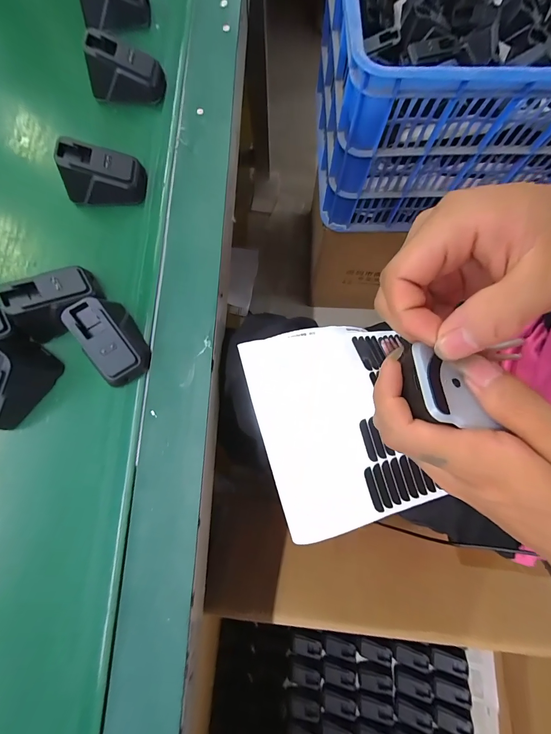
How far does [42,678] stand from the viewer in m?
1.39

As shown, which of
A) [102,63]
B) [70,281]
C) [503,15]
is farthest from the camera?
[503,15]

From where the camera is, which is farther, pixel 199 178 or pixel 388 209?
pixel 388 209

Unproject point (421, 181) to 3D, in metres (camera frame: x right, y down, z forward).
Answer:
(0.250, -0.317, 0.547)

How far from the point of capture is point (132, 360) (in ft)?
0.84

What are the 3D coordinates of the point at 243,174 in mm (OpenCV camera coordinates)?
(-108, -659, 1096)

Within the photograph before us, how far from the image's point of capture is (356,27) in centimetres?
37.6

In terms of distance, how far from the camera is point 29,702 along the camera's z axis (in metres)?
1.34

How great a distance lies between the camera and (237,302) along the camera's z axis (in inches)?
40.20

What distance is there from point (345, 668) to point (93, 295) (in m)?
0.79

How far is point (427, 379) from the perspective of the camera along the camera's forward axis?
6.11 inches

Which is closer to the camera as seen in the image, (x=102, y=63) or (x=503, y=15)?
(x=102, y=63)

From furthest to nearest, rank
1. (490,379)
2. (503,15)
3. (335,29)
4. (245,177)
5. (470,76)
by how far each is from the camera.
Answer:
(245,177) > (335,29) > (503,15) > (470,76) > (490,379)

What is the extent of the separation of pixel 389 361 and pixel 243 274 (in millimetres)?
862

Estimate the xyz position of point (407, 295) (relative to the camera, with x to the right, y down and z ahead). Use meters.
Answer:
(0.064, -0.035, 0.156)

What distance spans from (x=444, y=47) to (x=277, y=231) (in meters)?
0.74

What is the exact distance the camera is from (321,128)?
696 millimetres

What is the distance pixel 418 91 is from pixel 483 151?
6.64 inches

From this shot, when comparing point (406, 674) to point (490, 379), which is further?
point (406, 674)

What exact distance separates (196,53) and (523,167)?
511 millimetres

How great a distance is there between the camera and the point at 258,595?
48.7 cm

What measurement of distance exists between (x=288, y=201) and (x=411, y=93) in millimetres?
771

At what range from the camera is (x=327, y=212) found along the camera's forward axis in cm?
64.6
